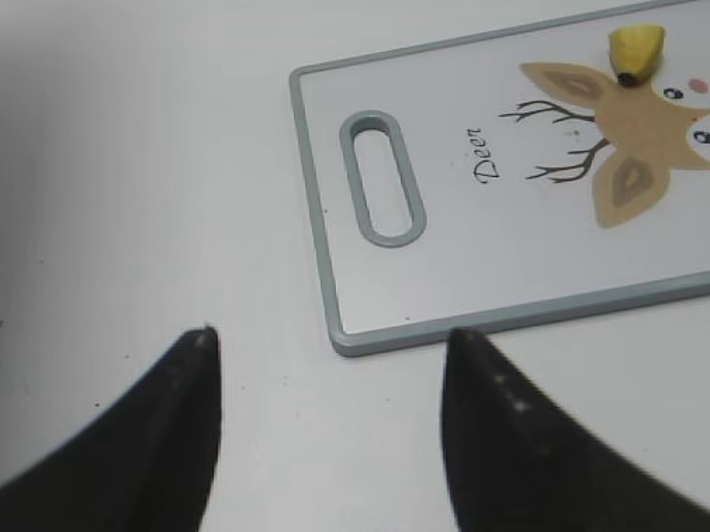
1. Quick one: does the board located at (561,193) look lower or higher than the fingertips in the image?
The board located at (561,193) is higher in the image.
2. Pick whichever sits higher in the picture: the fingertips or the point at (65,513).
In the picture, the fingertips appear higher than the point at (65,513).
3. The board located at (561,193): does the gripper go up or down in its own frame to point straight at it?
In the tool frame, pointing straight at the board located at (561,193) requires the gripper to move down.
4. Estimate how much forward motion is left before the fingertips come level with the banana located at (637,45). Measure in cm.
33.9 centimeters in the pointing direction.
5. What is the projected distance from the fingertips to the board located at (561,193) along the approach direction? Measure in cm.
Estimated 27.6 centimeters.
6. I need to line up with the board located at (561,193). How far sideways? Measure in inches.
5.4 inches right to line up with the board located at (561,193).
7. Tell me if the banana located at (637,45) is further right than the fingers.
yes
